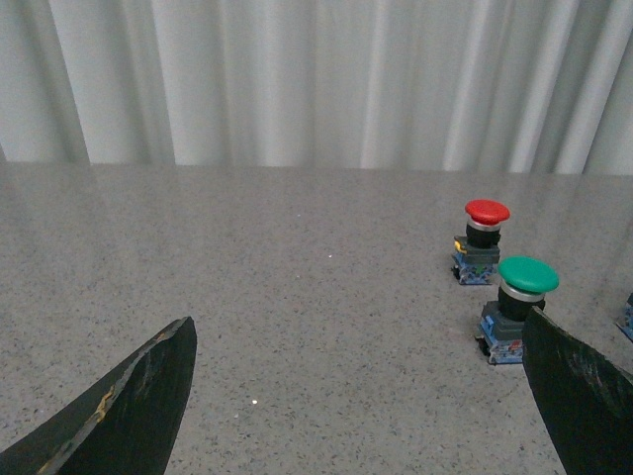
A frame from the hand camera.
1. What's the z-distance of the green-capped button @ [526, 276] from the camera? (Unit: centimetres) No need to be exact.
Estimated at 26 centimetres.
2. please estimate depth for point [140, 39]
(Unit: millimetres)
That's 608 millimetres.
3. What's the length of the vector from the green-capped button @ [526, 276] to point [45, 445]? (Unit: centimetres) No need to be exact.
About 27 centimetres, straight-line.
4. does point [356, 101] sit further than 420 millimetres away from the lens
Yes
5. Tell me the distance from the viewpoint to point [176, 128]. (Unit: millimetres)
Depth: 646 millimetres.
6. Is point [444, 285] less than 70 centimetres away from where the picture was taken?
Yes
